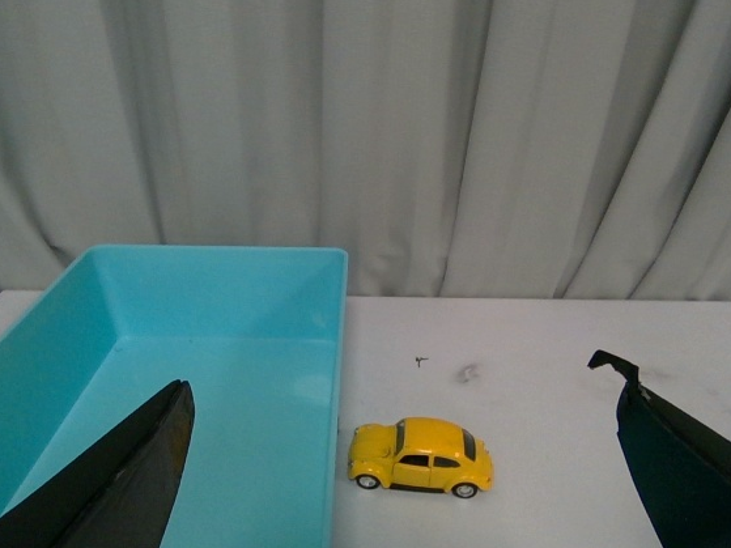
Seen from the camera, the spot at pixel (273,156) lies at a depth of 0.487 metres.
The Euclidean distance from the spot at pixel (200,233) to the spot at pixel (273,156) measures 0.116 metres.
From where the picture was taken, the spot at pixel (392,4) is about 0.409 metres away.
